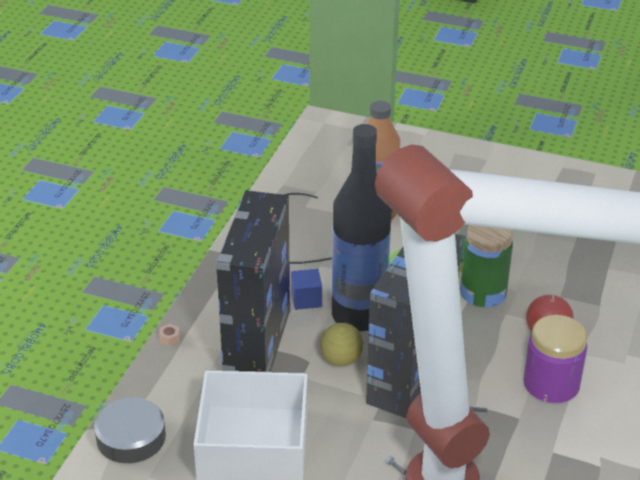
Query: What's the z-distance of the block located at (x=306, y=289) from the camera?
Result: approximately 1.74 m
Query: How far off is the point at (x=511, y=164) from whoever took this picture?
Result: approximately 2.03 m
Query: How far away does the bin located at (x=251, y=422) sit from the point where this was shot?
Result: approximately 1.59 m
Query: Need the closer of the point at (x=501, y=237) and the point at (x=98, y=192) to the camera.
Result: the point at (x=501, y=237)
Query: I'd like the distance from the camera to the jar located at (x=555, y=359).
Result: approximately 1.57 m
